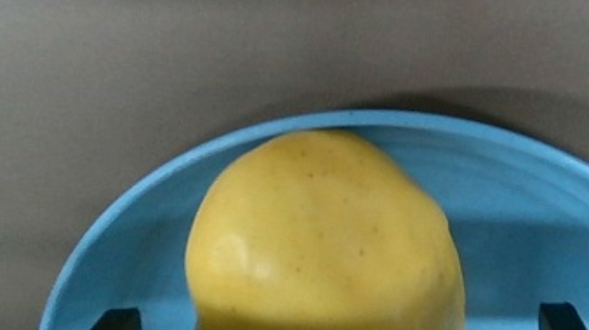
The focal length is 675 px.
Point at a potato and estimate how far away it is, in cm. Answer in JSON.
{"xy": [327, 299], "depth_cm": 12.6}
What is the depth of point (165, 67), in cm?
17.8
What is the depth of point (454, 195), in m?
0.17
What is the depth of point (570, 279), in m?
0.17
